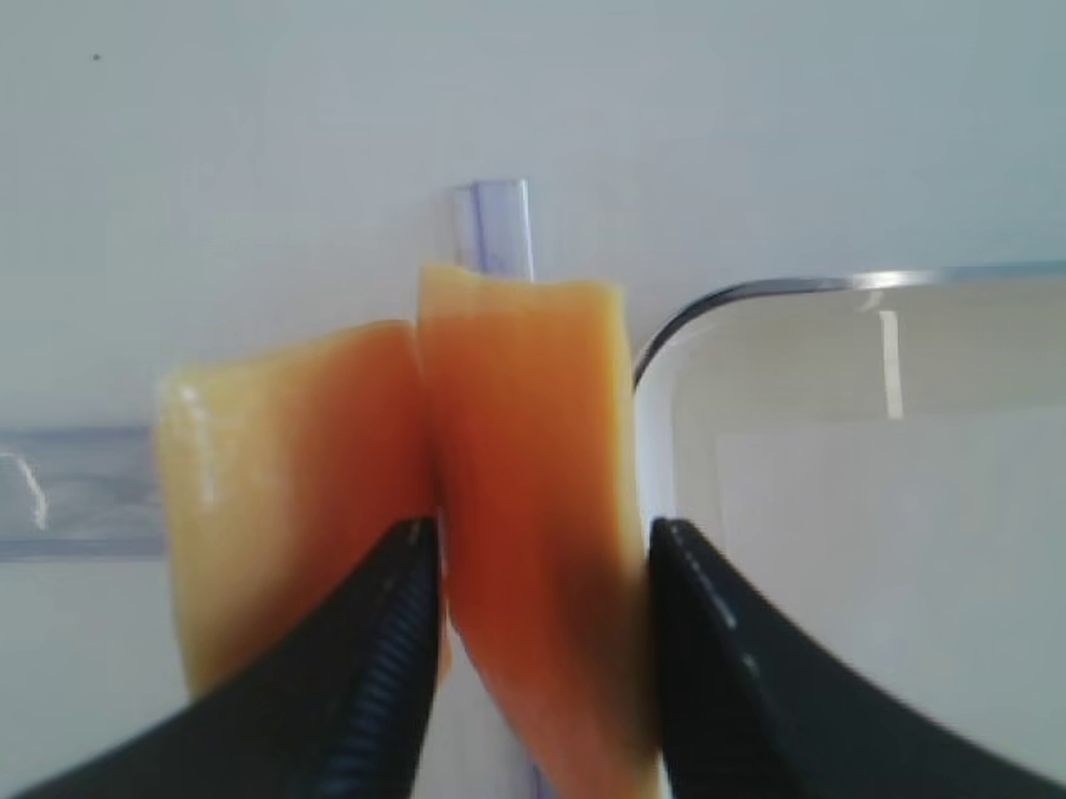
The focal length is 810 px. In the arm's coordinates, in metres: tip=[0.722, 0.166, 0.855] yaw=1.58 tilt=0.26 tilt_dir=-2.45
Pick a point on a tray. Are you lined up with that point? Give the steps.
Tray: pixel (868, 498)
Where the gripper would land: (587, 433)
Offset right in the picture ≈ 0.062 m
Offset up in the picture ≈ -0.013 m
Picture right, in the arm's axes = (cos(yaw), sin(yaw)) = (cos(1.58), sin(1.58)) = (-0.009, 1.000)
Picture up, in the arm's axes = (-sin(yaw), cos(yaw)) = (-1.000, -0.009)
Move = offset right · picture right + offset up · picture up = 0.062 · (-0.009, 1.000) + (-0.013) · (-1.000, -0.009) = (0.012, 0.062) m
Goal = tip + move = (0.722, 0.166) + (0.012, 0.062) = (0.734, 0.228) m
Length of the move = √(0.012² + 0.062²) = 0.063 m
Lined up (within 0.02 m)? 0.063 ≥ 0.02, so no
